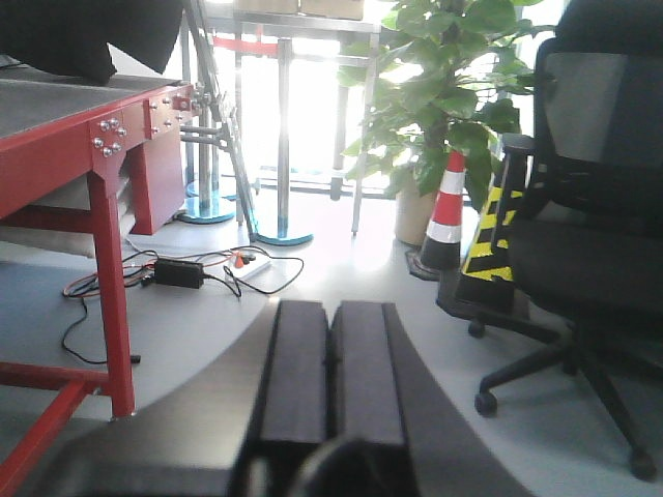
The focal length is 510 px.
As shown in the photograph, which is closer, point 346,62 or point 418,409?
point 418,409

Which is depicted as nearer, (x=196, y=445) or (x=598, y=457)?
(x=196, y=445)

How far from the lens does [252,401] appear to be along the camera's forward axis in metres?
0.080

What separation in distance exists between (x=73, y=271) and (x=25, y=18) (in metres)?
1.044

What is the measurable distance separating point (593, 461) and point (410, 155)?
1.290m

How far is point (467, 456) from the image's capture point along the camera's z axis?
2.80 inches

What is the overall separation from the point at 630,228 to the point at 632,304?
0.493 meters

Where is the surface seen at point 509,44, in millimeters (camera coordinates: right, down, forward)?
(707, -676, 1953)

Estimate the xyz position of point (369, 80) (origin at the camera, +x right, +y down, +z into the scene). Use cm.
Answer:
(19.5, -58.3, 209.9)

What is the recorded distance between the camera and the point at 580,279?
1.148m

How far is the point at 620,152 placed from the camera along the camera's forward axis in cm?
147.5

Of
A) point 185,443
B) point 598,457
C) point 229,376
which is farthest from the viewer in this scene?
point 598,457

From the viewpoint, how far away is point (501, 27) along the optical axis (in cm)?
180.9

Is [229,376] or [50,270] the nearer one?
[229,376]

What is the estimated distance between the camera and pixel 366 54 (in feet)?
6.976

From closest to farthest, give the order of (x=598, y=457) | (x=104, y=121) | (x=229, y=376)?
(x=229, y=376) → (x=104, y=121) → (x=598, y=457)

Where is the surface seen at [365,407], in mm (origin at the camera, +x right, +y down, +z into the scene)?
(7, 29, 81)

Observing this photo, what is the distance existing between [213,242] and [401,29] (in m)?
1.155

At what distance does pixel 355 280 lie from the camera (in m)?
2.015

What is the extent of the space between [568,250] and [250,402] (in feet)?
4.442

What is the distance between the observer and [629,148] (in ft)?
4.815

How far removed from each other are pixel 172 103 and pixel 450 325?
44.72 inches

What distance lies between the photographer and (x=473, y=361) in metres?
1.569
